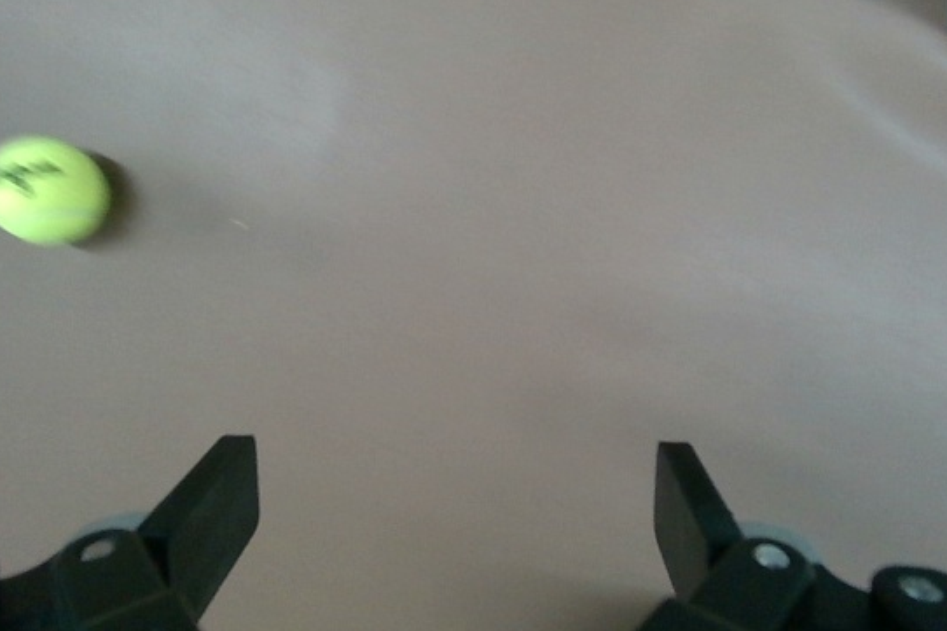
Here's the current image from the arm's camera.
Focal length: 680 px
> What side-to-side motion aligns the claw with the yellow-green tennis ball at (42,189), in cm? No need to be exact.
28 left
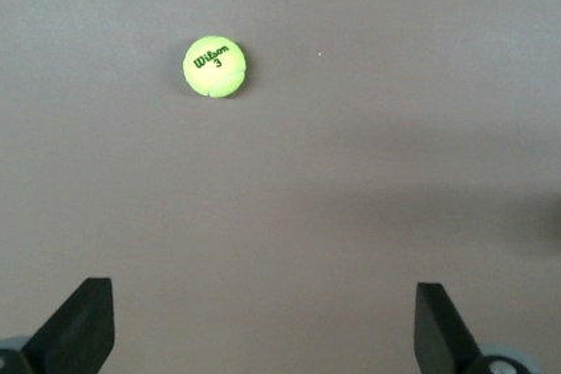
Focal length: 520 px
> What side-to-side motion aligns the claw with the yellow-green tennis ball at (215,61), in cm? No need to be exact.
8 left
